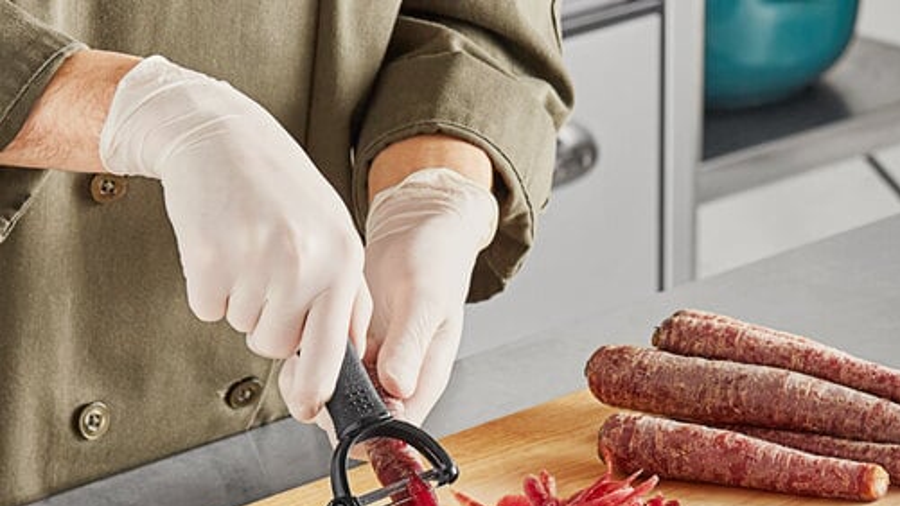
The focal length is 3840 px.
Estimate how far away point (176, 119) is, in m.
1.727
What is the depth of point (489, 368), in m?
2.057
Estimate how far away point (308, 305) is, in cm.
171.6
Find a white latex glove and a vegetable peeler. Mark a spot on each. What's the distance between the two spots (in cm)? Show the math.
White latex glove: at (245, 221), depth ≈ 170.2 cm
Vegetable peeler: at (367, 426), depth ≈ 168.3 cm
Offset in the image plane ≈ 10.7 cm
Depth offset = 170.2 − 168.3 = 1.9 cm
Distance = √(offset in the image plane² + depth offset²) = √(10.7² + 1.9²) = 10.9 cm
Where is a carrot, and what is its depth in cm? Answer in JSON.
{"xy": [798, 408], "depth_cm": 180.0}
